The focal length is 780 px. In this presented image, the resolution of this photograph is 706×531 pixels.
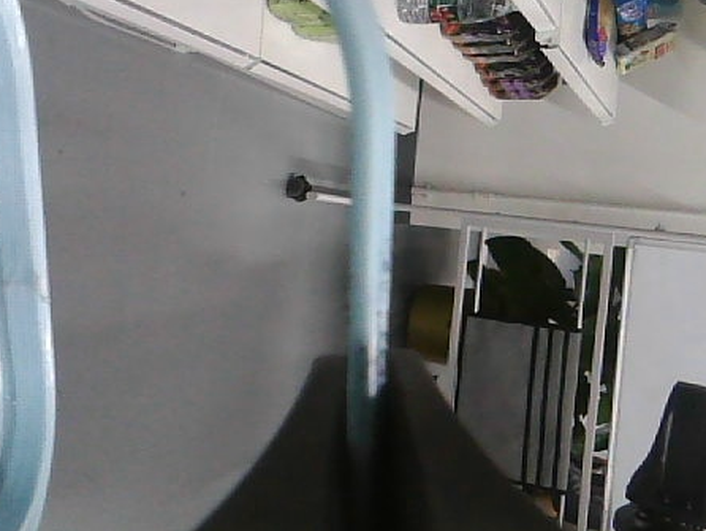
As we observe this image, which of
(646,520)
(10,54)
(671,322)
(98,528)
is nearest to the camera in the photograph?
(10,54)

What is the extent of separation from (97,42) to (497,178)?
1.367m

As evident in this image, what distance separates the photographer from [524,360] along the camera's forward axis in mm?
1966

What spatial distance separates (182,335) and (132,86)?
1.655 feet

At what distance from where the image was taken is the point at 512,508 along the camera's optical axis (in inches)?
3.10

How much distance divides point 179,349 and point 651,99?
144.7 centimetres

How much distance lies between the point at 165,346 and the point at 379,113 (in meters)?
1.501

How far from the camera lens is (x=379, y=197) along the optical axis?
9.6 cm

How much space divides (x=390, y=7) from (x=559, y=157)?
1075mm

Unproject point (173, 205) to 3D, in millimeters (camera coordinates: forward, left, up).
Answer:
(1516, 348, 117)

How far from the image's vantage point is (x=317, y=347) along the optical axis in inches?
83.74

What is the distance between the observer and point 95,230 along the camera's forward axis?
1.331 metres

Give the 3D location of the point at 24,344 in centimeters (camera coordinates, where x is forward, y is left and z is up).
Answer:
(26.1, 10.7, -2.6)

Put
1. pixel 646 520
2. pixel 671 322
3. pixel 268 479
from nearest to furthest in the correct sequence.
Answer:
pixel 268 479 < pixel 646 520 < pixel 671 322

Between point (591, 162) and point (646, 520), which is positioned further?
point (591, 162)

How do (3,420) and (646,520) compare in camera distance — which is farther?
(646,520)

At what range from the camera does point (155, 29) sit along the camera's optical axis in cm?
118.0

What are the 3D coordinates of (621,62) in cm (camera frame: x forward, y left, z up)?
(188.9, -65.8, 49.7)

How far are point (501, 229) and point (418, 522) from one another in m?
2.310

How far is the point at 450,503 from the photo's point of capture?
79 mm

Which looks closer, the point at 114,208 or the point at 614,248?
the point at 114,208

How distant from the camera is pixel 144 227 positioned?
1.445 meters

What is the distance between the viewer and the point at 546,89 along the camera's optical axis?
1.891 metres
